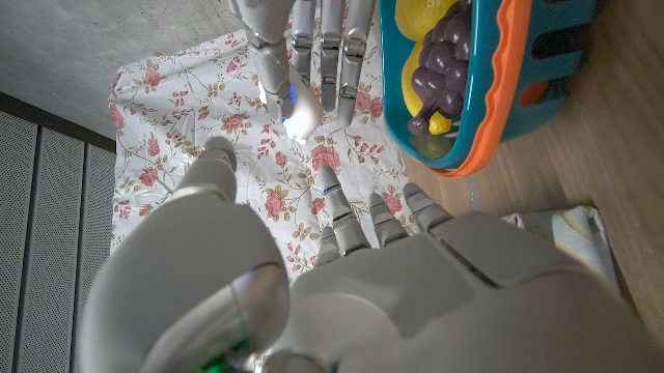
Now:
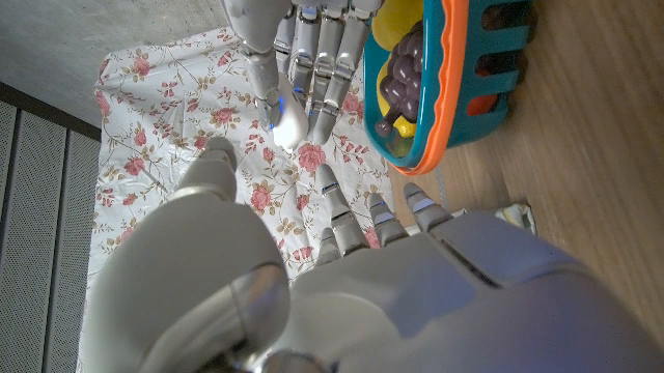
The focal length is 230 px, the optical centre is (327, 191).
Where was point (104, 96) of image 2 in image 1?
[117, 109]
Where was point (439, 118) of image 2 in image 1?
[492, 111]
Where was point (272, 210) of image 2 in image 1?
[287, 216]
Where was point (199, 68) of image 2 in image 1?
[209, 76]
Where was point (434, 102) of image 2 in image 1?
[485, 92]
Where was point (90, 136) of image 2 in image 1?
[107, 149]
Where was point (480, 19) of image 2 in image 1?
out of view
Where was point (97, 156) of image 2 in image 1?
[113, 169]
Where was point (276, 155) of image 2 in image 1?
[289, 159]
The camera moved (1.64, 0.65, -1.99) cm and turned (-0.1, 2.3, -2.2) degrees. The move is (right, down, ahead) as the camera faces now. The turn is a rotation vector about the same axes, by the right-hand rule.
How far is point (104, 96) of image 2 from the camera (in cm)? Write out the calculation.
In image 1: (117, 109)
Lens distortion: small, but non-square pixels can throw off triangulation
Depth by eye ≈ 75.8 cm
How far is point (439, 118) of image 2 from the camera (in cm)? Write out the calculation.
In image 1: (492, 111)
Lens distortion: small
Without the rotation = (492, 111) rotated by (0.1, -2.3, 2.2) degrees = (481, 119)
Shift in x = 481 - 439 = 42 px
Pixels from centre = 481 - 327 = 154 px
Depth = (focal length · move right - pixels from centre · move ahead) / shift = (230 · 1.64 - 154 · (-1.99)) / 42 = (377.2 - (-306.46)) / 42 = 683.66 / 42 = 16.3 cm
